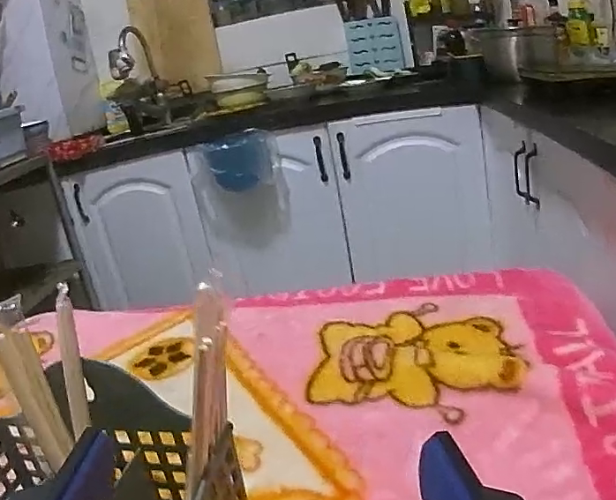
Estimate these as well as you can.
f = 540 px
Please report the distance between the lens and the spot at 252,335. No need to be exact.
0.62 metres.
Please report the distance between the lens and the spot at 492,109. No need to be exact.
1.25 metres.
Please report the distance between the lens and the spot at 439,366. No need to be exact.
0.48 metres.
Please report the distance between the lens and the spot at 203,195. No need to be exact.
1.54 metres.
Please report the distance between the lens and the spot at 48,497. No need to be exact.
0.09 metres.
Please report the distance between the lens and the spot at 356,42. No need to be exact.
1.83 metres.
